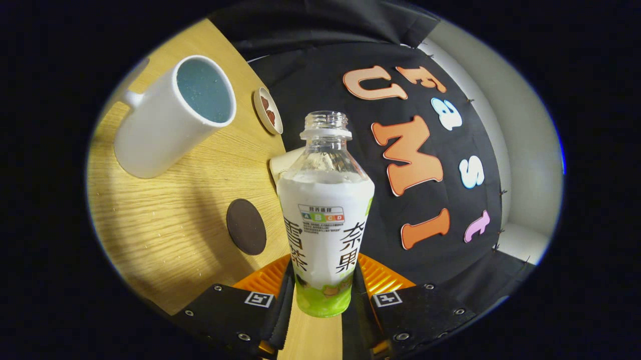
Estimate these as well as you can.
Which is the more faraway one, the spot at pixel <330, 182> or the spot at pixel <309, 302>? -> the spot at pixel <309, 302>
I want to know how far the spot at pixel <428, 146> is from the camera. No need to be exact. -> around 57 centimeters
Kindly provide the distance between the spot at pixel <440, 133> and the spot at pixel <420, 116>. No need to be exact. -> around 13 centimeters
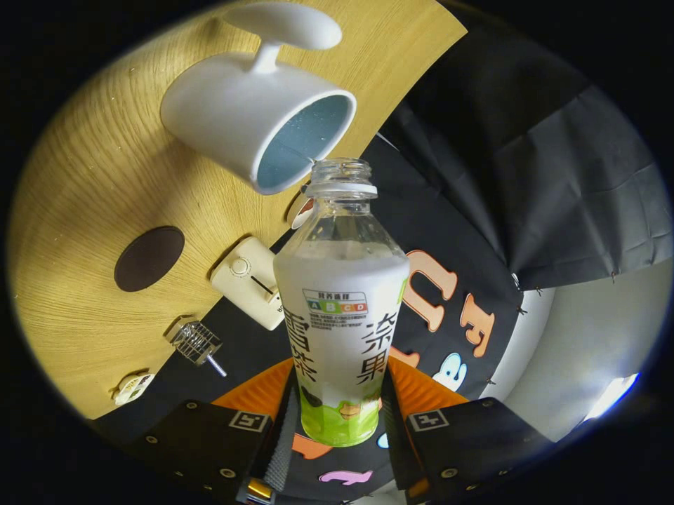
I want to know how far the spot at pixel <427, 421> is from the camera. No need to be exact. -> around 6 centimeters
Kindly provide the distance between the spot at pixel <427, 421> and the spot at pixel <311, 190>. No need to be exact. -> around 11 centimeters
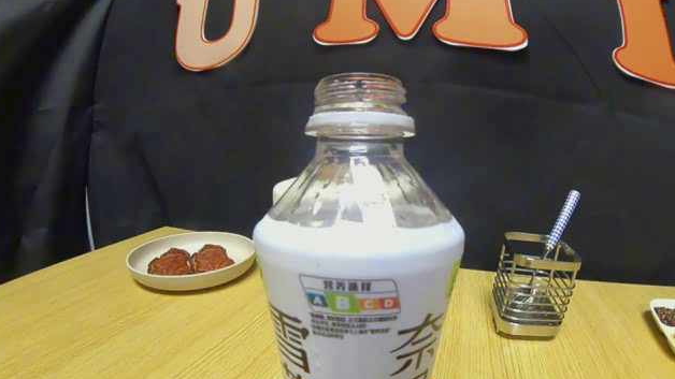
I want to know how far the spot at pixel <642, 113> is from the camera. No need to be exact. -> around 37 centimeters
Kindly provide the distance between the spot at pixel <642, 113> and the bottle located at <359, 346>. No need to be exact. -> around 57 centimeters
